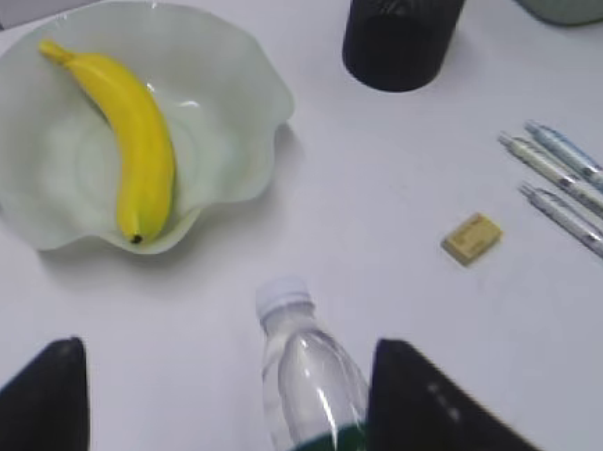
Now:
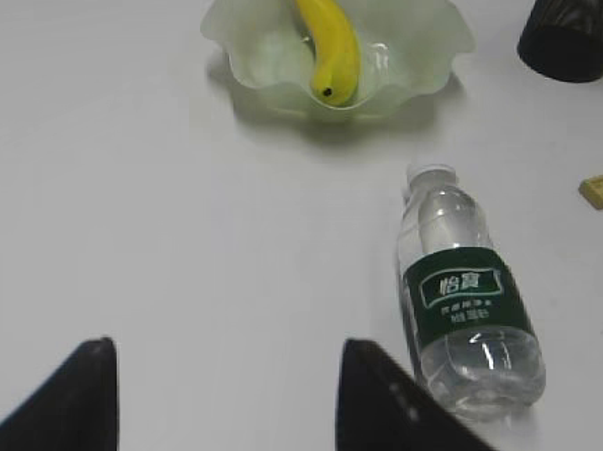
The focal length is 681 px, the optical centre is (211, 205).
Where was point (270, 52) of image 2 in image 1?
[65, 143]
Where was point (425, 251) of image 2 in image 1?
[296, 436]
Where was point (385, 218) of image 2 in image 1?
[245, 357]
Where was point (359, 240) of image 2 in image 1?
[221, 401]
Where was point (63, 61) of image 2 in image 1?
out of view
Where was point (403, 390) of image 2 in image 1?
on the gripper
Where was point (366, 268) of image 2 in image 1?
[237, 442]
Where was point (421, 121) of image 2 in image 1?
[257, 196]
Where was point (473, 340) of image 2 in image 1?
out of view
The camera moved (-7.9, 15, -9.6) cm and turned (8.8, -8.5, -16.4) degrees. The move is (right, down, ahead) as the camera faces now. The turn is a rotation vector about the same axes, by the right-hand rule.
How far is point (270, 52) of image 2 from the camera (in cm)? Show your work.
In image 1: (65, 143)
Lens distortion: small
With the camera's turn undone = (65, 143) rotated by (-8.8, 8.5, 16.4) degrees = (176, 223)
Disparity in y = 223 - 52 = 171 px
Pixels from centre = 223 - 205 = 18 px
Depth = (focal length · move down - pixels from centre · move ahead) / disparity = (681 · 15 - 18 · (-9.6)) / 171 = (10215 - (-172.8)) / 171 = 10387.8 / 171 = 60.7 cm
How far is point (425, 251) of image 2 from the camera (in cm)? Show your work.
In image 1: (296, 436)
Lens distortion: small
With the camera's turn undone = (296, 436) rotated by (-8.8, 8.5, 16.4) degrees = (318, 598)
Disparity in y = 598 - 251 = 347 px
Pixels from centre = 598 - 205 = 393 px
Depth = (focal length · move down - pixels from centre · move ahead) / disparity = (681 · 15 - 393 · (-9.6)) / 347 = (10215 - (-3772.8)) / 347 = 13987.8 / 347 = 40.3 cm
